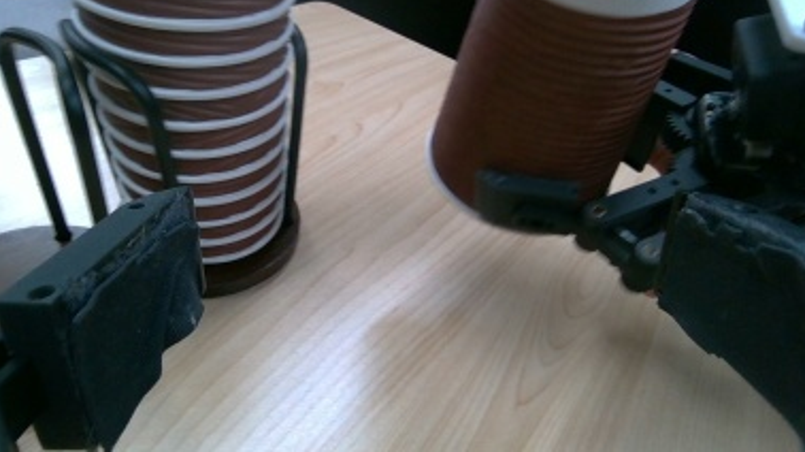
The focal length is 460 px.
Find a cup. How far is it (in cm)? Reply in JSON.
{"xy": [569, 77], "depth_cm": 16.8}
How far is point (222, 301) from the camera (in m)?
0.249
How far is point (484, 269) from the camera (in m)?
0.302
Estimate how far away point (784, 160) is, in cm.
16.6
